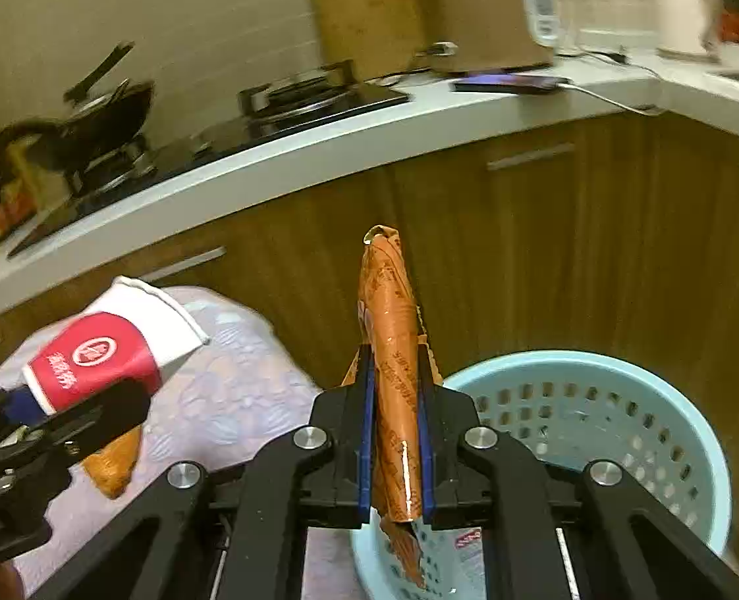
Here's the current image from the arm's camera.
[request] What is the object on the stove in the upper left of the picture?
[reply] It is a dark pan with a handle.
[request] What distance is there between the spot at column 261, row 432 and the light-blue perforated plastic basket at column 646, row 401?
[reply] about 30.0 cm
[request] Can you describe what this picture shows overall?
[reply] This is a kitchen seen from a gripper's camera, with the black jaws holding a piece of packaging in the middle. A basket with holes sits below, and another gripper at the left edge is holding a paper cup. Behind them are cabinets and a counter with a gas stove and a pan.
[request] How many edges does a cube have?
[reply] A cube has twelve edges.
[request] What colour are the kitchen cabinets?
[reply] The cabinets are brown.
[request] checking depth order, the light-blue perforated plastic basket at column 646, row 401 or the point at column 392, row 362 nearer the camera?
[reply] the point at column 392, row 362
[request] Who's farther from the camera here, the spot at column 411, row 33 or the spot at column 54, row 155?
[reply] the spot at column 411, row 33
